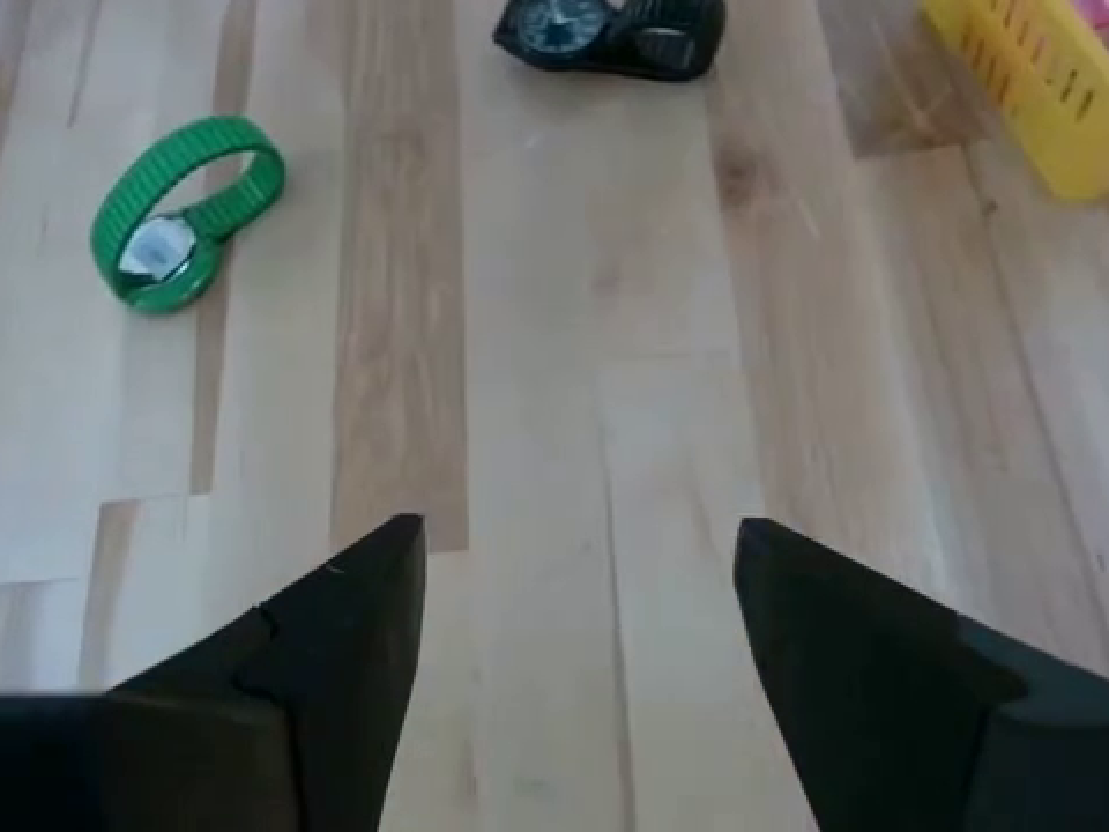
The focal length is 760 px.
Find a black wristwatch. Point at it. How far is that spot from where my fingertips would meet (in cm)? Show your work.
Where the fingertips would meet: pixel (581, 546), depth ~ 10.9 cm
Black wristwatch: pixel (652, 38), depth ~ 25.2 cm
Forward = object depth - fingertip depth = 25.2 - 10.9 = 14.3 cm
Right of the fingertips ~ 3.8 cm
Down from the fingertips ~ -14.6 cm
Distance = sqrt(forward**2 + right**2 + down**2) = sqrt(14.3**2 + 3.8**2 + (-14.6)**2) = 20.8 cm
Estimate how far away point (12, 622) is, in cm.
25.6
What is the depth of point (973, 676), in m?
0.062
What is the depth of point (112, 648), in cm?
24.5
